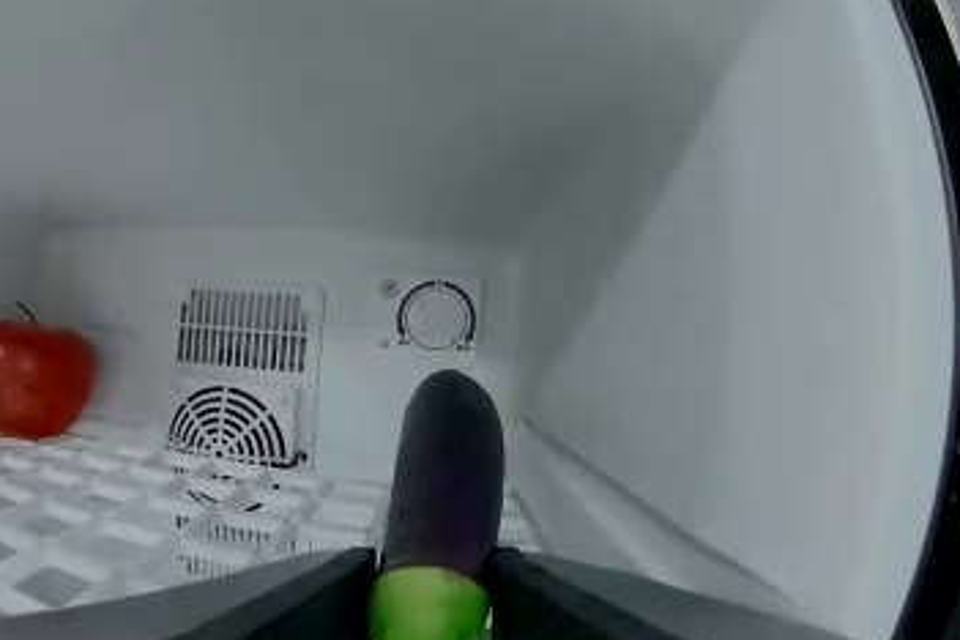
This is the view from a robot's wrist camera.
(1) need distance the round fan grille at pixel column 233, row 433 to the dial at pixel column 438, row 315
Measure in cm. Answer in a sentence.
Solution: A straight line from the round fan grille to the dial would be 14.1 cm long.
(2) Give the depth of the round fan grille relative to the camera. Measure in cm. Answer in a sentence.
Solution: The distance between the lens and the round fan grille is 23.0 cm.
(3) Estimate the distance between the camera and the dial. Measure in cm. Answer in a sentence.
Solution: The range from the camera to the dial is 23.9 cm.
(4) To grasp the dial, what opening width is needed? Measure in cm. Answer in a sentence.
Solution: In reality, the dial is 4.5 cm wide.
